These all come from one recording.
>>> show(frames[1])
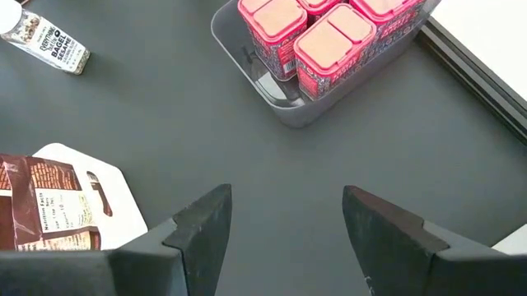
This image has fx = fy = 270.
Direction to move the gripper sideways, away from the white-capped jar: right.
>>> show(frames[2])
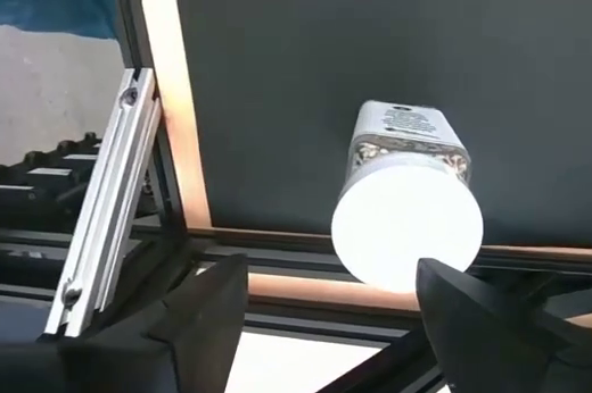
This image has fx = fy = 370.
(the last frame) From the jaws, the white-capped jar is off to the right as seen in the photo.
